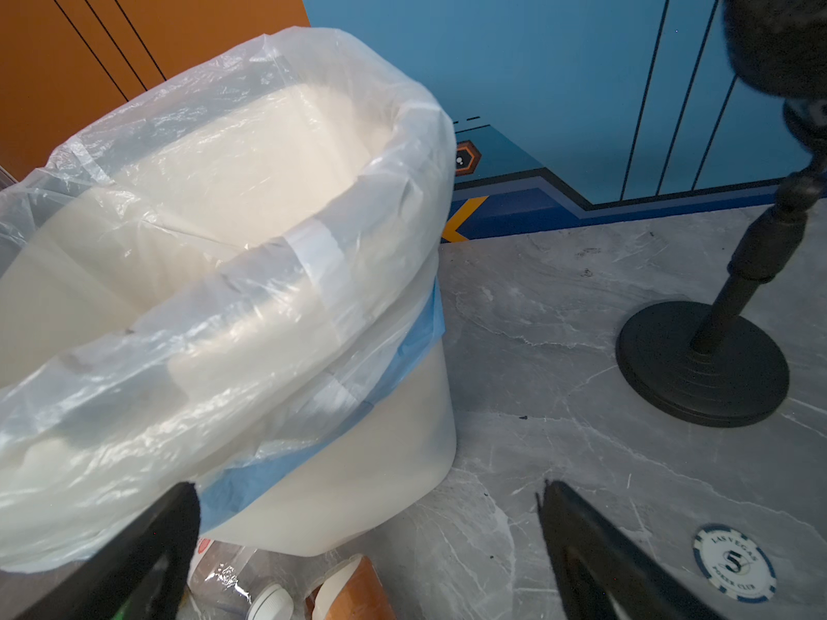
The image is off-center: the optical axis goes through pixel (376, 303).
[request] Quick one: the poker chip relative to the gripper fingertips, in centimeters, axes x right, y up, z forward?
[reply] [24.7, -11.5, 13.9]
